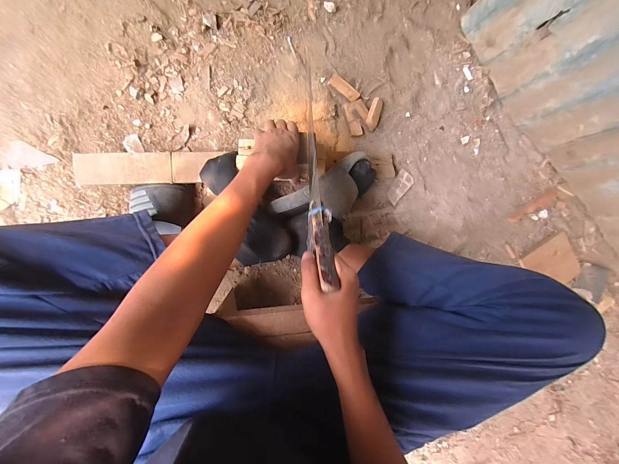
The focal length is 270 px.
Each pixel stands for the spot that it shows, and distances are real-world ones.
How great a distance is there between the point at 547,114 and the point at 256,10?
0.645 meters

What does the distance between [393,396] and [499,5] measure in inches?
27.77

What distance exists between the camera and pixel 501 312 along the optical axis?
0.344m

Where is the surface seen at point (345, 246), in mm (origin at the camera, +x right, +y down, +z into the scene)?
(64, 26, 483)

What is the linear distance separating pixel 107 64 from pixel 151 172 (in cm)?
23.2

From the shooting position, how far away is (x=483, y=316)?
0.354m

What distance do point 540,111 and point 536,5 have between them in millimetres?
201

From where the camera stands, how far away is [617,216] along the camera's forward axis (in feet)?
2.118

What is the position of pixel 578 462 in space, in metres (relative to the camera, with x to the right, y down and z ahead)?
(0.750, 0.643, 0.752)

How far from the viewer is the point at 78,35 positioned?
1.640 feet

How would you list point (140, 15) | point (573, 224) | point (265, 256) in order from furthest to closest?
point (573, 224), point (140, 15), point (265, 256)

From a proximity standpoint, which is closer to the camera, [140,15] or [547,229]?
[140,15]

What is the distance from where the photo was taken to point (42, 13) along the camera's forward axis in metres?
0.489

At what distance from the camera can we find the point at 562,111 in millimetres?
556

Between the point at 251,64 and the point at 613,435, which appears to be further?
the point at 613,435

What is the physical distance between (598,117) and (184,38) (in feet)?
2.676

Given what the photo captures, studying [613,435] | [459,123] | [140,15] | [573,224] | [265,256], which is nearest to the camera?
[265,256]

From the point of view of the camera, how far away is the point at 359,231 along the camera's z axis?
615 mm

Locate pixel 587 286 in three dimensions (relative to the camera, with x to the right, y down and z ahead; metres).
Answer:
(0.733, 0.143, 0.710)

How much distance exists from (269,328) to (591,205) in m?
0.826

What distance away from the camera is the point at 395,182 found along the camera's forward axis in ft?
2.013

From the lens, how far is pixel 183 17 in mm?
525

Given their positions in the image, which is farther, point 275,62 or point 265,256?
point 275,62
